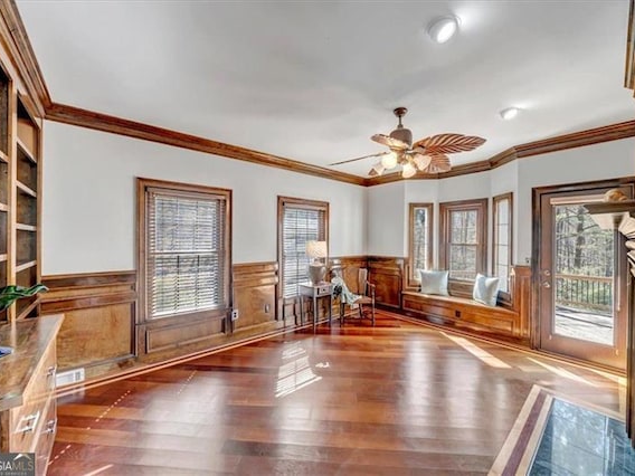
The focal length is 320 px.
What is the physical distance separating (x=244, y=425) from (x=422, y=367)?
2.02 m

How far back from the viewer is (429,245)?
5.77m

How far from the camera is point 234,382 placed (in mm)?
3176

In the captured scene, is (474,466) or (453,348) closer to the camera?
(474,466)

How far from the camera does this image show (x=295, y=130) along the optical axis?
364 cm

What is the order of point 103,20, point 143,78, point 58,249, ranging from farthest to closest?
point 58,249
point 143,78
point 103,20

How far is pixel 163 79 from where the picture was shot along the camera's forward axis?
2.53 meters

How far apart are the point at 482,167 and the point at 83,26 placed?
506cm

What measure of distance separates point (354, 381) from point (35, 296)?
121 inches

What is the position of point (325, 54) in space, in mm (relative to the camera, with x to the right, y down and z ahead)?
(59, -1221, 2118)

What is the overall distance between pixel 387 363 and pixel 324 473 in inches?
70.7

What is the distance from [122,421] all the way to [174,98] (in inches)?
107

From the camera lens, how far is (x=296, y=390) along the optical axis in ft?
9.86

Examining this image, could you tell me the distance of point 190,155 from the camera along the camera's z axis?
3.97m

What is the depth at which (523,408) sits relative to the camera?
2673mm

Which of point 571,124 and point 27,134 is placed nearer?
point 27,134

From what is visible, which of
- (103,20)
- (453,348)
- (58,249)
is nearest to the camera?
(103,20)

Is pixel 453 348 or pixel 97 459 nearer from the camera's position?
pixel 97 459

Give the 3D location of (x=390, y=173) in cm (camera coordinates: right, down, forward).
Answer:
(134, -117, 576)

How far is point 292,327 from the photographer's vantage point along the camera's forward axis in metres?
5.00

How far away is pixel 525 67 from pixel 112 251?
13.4 ft

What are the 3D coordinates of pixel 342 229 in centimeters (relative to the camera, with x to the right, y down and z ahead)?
(48, -16, 595)

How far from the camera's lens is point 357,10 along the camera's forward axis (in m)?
1.71
